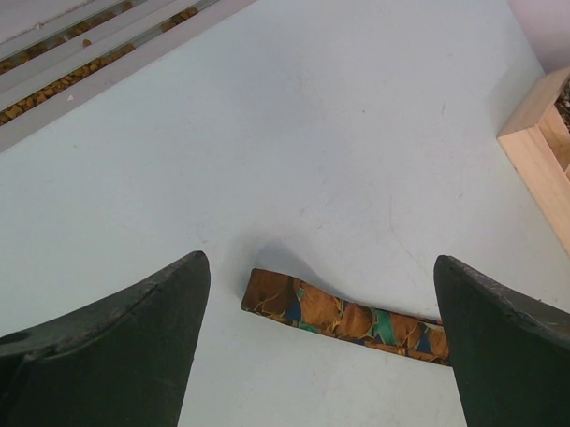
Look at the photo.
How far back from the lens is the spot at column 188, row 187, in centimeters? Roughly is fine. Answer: 33
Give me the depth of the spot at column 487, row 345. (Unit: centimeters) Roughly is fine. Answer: 10
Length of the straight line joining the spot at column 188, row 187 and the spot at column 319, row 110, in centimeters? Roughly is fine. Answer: 15
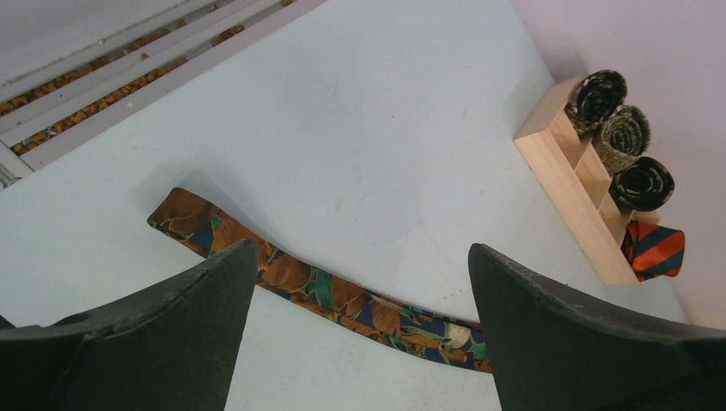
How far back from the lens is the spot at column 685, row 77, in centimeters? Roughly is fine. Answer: 50
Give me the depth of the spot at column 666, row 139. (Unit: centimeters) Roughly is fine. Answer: 57
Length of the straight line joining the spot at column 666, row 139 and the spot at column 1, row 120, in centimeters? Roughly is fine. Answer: 80
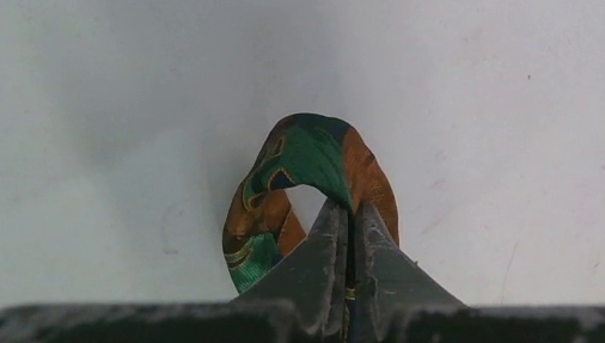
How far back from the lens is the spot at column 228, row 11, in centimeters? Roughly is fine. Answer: 17
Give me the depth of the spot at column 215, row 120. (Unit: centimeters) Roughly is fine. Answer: 17
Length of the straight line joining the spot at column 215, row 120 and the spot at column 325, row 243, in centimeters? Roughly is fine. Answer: 8
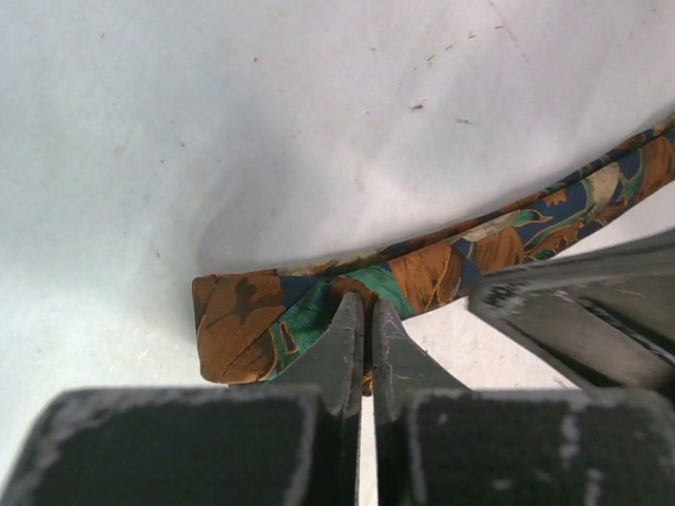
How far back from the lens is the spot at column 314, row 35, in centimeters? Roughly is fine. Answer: 16
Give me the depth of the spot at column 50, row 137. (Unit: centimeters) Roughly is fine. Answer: 13
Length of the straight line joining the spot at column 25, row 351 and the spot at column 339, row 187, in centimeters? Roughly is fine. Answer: 12
